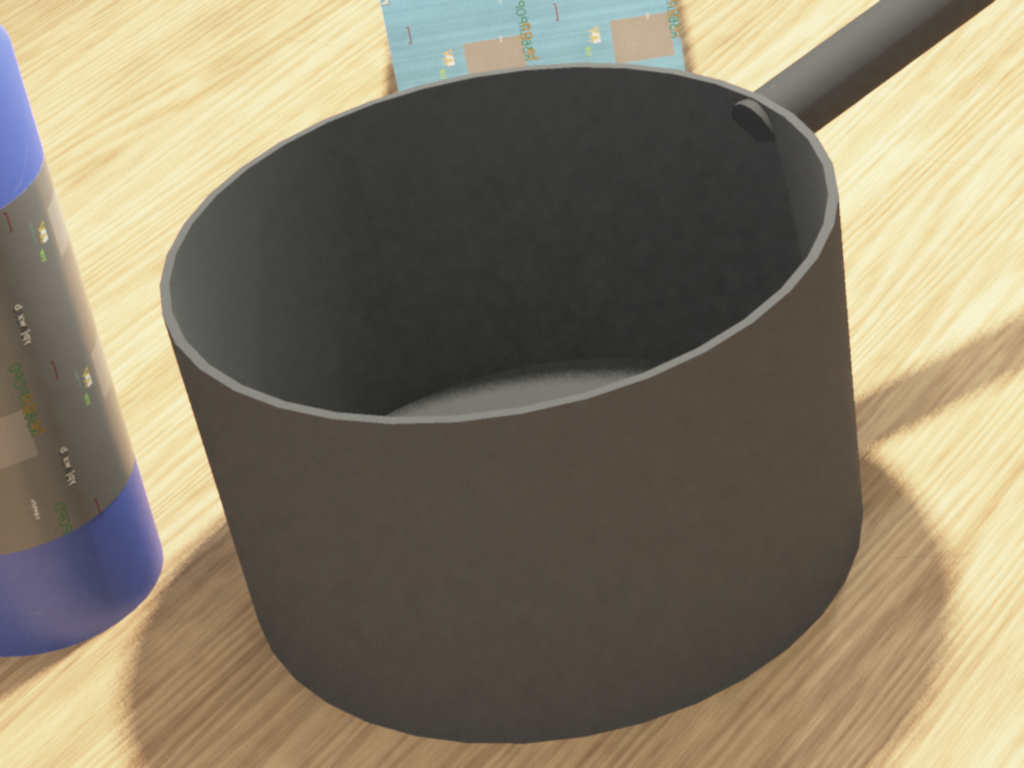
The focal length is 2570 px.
Where along the depth axis is the point at (653, 53), counting from the camera? Measure in inches. No need to be exact. Digits only.
=> 41
What distance is there between the point at (601, 584) and the pot near (522, 301)? Measure in inches. No need to be exact. Digits only.
=> 8
What's the camera depth reading for the point at (601, 584)? Measure in inches. No need to be exact. Digits only.
=> 28
From where the camera sits, does the point at (838, 202) lie nearer than the pot near (522, 301)? Answer yes or no.
=> yes
Judging by depth only, is the point at (700, 427) nearer to the viewer than the point at (206, 4)? Answer yes or no.
=> yes
How far away from the viewer does the point at (391, 185) sit? Measure in inches. No need to be exact. Digits only.
=> 33
